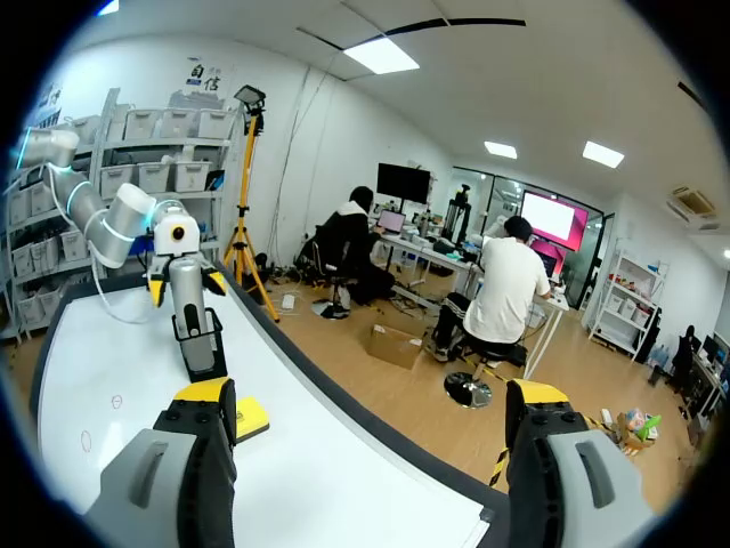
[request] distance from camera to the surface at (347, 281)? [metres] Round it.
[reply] About 1.97 metres
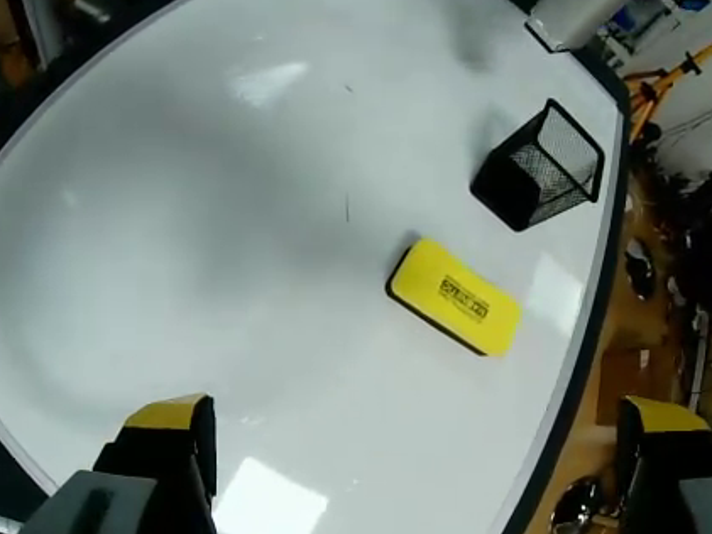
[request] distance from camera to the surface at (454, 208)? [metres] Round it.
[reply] About 0.31 metres
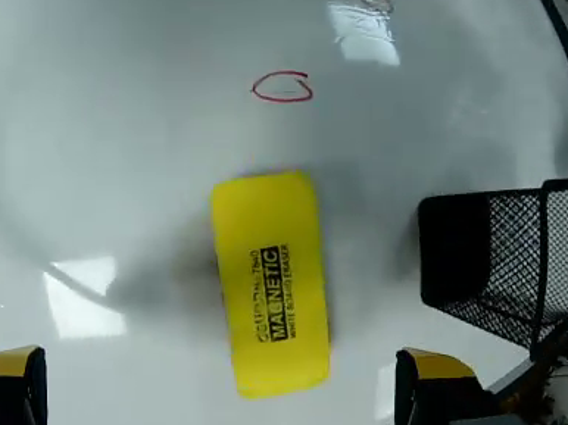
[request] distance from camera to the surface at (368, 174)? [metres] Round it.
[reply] About 0.18 metres
